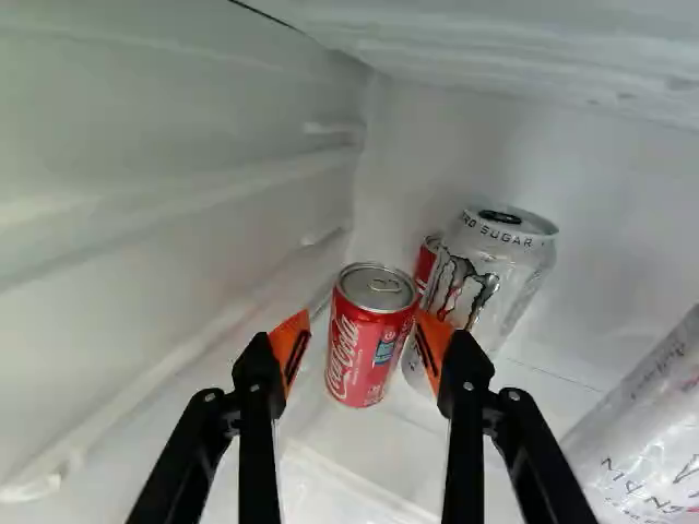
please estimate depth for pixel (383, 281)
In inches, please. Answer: 6.8 in
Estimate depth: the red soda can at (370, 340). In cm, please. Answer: 15.6 cm
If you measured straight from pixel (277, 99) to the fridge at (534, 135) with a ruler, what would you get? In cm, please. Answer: 18.2 cm
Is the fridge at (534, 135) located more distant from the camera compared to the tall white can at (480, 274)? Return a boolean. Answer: True
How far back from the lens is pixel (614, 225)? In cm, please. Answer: 19.5 cm
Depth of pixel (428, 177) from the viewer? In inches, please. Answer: 9.1 in
